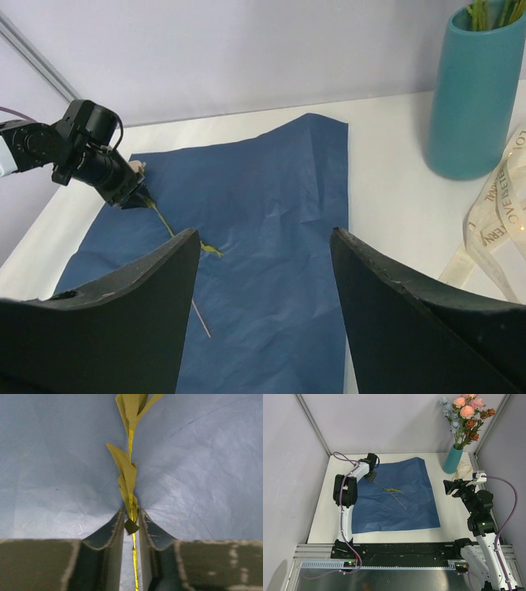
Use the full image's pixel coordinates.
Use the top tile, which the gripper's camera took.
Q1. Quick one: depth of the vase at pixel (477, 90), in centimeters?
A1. I'd say 35.6 centimeters.

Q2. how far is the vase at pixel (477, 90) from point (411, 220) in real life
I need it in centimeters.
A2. That's roughly 18.4 centimeters.

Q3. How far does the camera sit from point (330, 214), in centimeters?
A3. The depth is 48.4 centimeters.

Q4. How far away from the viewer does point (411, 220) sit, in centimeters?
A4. 45.5 centimeters or so.

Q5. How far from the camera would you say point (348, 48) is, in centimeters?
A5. Approximately 58.6 centimeters.

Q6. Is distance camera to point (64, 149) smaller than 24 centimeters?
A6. No

